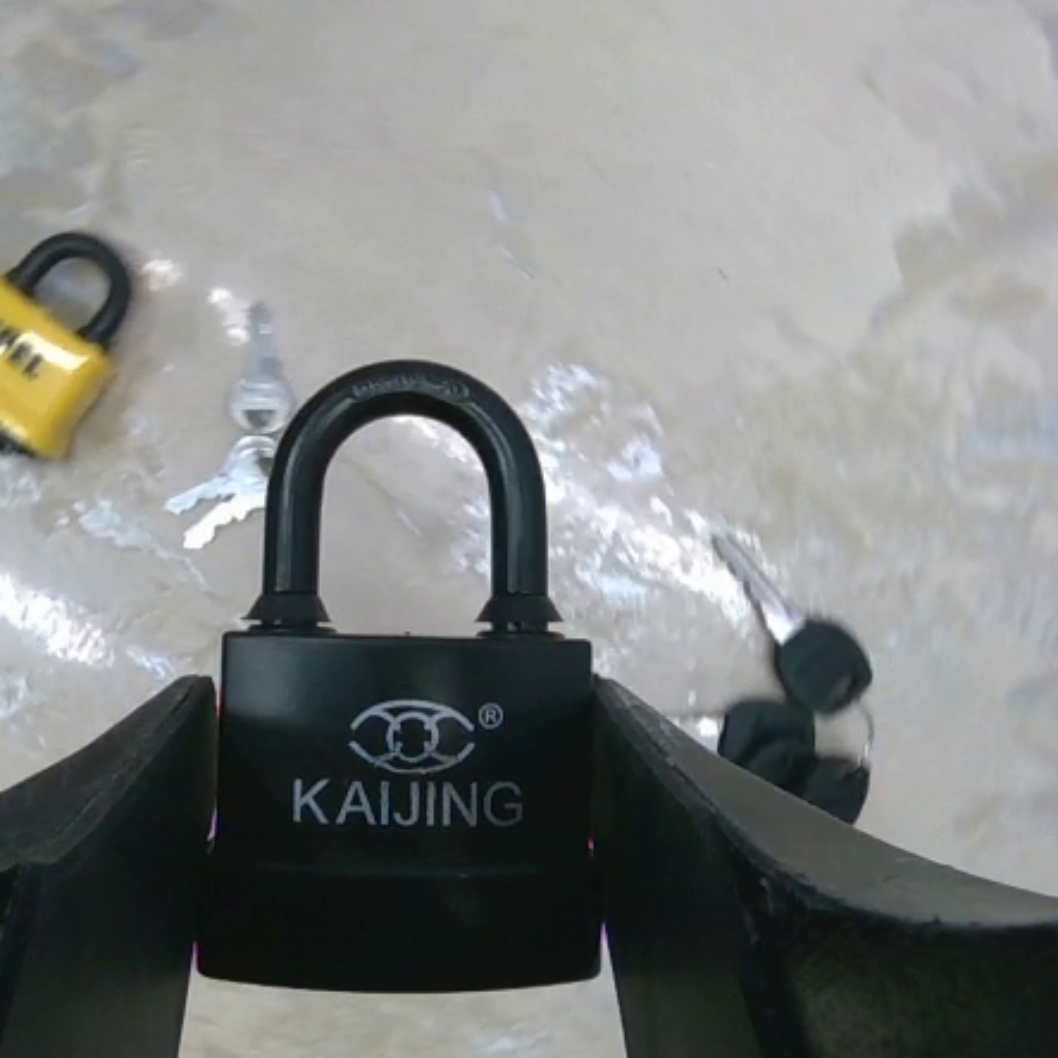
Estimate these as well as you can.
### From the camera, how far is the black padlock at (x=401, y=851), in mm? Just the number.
123

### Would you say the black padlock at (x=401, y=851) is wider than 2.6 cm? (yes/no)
Yes

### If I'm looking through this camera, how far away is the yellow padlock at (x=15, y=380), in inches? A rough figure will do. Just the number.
10

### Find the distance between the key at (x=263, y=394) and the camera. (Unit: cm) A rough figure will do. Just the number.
29

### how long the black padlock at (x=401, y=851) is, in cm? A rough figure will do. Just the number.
9

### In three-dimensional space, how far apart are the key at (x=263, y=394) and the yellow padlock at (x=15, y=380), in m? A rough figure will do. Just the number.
0.07

